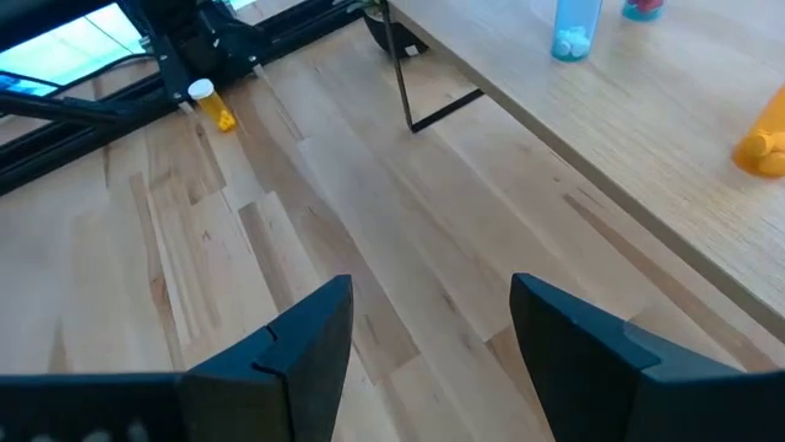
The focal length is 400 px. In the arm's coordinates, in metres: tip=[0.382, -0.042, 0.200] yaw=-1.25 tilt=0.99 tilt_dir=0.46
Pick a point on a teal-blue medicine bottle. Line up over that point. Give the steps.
Teal-blue medicine bottle: pixel (579, 42)
Spot straight below the gripper: (475, 417)
Offset right in the picture ≈ 0.086 m
Offset up in the picture ≈ 0.171 m
Picture right, in the arm's axes = (cos(yaw), sin(yaw)) = (cos(-1.25), sin(-1.25)) = (0.315, -0.949)
Picture up, in the arm's axes = (-sin(yaw), cos(yaw)) = (0.949, 0.315)
Move = offset right * picture right + offset up * picture up = 0.086 * (0.315, -0.949) + 0.171 * (0.949, 0.315) = (0.189, -0.028) m
New position = tip + move = (0.382, -0.042) + (0.189, -0.028) = (0.571, -0.070) m
Distance to move = sqrt(0.189^2 + (-0.028)^2) = 0.191 m
Lined up before moving (within 0.02 m)? 0.191 >= 0.02, so no
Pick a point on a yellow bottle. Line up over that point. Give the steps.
Yellow bottle: pixel (202, 92)
Spot straight below the gripper: (475, 417)
Offset right in the picture ≈ -0.261 m
Offset up in the picture ≈ 0.321 m
Picture right, in the arm's axes = (cos(yaw), sin(yaw)) = (cos(-1.25), sin(-1.25)) = (0.315, -0.949)
Picture up, in the arm's axes = (-sin(yaw), cos(yaw)) = (0.949, 0.315)
Move = offset right * picture right + offset up * picture up = -0.261 * (0.315, -0.949) + 0.321 * (0.949, 0.315) = (0.222, 0.349) m
New position = tip + move = (0.382, -0.042) + (0.222, 0.349) = (0.604, 0.307) m
Distance to move = sqrt(0.222^2 + 0.349^2) = 0.414 m
Lined up before moving (within 0.02 m)? 0.414 >= 0.02, so no
